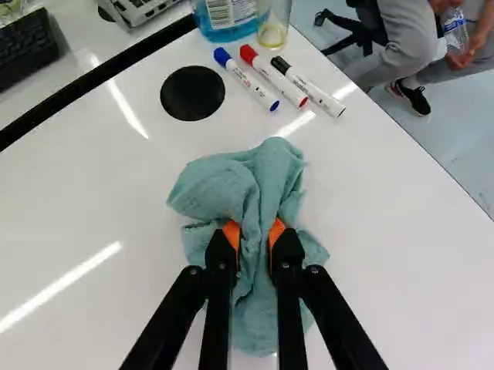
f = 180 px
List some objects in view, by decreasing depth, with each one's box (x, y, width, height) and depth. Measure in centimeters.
1. black sneaker: [387, 79, 44, 38]; 111.5 cm
2. black office chair: [314, 0, 130, 56]; 98.5 cm
3. red marker: [240, 44, 68, 65]; 25.1 cm
4. blue marker: [214, 47, 65, 65]; 24.2 cm
5. blue liquid bottle: [191, 0, 67, 42]; 24.1 cm
6. black marker: [271, 56, 75, 62]; 24.0 cm
7. clear plastic cup: [257, 0, 36, 49]; 23.2 cm

